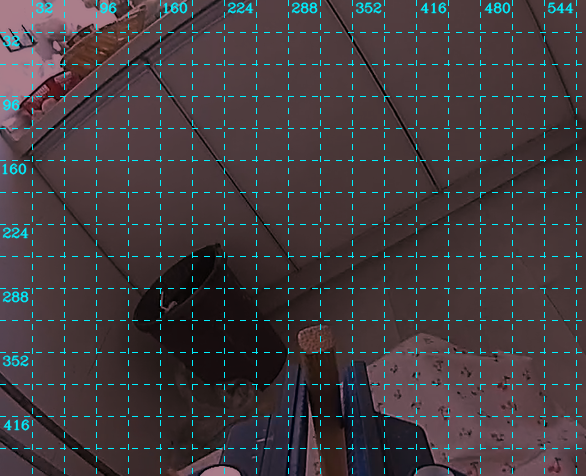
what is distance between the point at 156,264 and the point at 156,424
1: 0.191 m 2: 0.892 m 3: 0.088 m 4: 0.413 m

4

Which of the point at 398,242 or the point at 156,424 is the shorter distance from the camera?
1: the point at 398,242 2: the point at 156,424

2

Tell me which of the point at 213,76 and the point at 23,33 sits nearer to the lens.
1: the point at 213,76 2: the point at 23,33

1

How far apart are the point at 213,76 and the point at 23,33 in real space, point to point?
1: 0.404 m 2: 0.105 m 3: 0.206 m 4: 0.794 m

4

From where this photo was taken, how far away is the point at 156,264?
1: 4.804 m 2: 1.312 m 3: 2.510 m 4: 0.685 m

2

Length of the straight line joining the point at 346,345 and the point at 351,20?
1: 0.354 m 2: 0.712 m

2

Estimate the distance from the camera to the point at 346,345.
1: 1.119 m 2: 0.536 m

1

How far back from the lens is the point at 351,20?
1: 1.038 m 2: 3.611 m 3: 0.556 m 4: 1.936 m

1

